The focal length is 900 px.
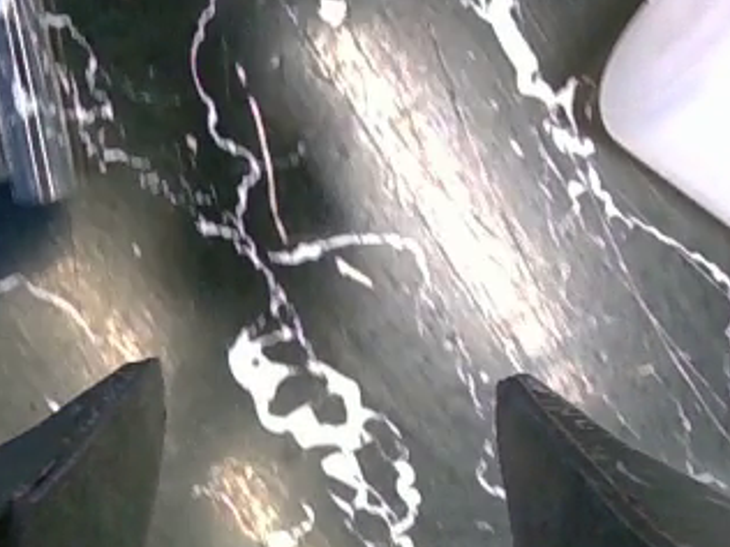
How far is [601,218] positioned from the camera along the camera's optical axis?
23.7 cm

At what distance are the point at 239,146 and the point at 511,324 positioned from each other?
0.280ft

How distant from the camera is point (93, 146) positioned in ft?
0.707

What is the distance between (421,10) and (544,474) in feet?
0.444

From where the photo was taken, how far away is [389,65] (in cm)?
22.0

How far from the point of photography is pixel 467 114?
0.226m

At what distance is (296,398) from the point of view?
238mm

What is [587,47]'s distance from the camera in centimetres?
22.5

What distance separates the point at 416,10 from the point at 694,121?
0.072 metres

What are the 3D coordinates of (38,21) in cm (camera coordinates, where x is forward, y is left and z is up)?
(20.7, 7.6, 5.9)

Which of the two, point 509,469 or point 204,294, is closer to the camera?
point 509,469

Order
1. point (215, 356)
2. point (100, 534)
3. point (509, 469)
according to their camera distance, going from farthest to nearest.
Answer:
point (215, 356)
point (509, 469)
point (100, 534)

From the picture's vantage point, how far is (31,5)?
0.676 ft

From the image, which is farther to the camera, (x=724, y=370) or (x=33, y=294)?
(x=724, y=370)

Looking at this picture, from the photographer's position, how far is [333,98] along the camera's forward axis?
0.220 m

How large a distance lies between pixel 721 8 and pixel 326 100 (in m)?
0.091

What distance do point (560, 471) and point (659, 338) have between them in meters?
0.150

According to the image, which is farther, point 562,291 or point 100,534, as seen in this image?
point 562,291

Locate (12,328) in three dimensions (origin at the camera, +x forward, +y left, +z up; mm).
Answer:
(224, 88, -14)

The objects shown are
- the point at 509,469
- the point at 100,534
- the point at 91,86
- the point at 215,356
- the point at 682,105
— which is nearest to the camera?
the point at 100,534

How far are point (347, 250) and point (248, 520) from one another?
7.9cm

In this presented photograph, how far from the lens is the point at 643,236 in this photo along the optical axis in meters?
0.239

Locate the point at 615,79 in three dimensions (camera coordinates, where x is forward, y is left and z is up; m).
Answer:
(0.205, -0.057, 0.044)
